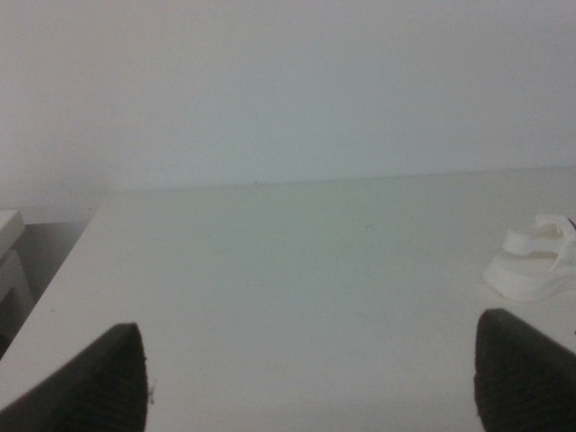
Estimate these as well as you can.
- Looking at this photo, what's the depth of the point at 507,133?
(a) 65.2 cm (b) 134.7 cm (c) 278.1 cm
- a
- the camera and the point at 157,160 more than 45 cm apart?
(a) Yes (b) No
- a
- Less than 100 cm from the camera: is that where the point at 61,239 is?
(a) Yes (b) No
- a
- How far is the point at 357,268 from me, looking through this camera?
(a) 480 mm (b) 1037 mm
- a
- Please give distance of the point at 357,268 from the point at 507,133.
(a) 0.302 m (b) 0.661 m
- a
